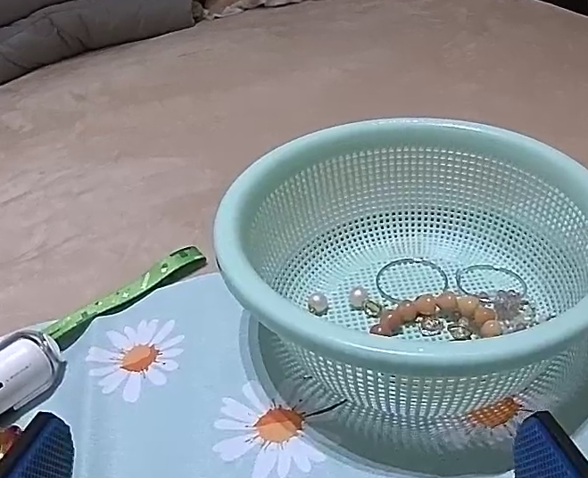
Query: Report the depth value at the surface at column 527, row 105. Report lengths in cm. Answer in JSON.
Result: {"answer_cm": 54.0}
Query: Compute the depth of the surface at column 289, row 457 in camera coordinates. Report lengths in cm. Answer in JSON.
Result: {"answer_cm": 23.9}
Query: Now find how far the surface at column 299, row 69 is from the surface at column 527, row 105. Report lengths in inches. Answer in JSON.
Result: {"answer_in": 13.1}
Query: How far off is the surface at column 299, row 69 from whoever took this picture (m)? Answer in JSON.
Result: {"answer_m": 0.747}
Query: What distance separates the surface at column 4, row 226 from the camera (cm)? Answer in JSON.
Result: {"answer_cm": 48.9}
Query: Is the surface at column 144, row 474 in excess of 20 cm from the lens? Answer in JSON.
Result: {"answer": true}
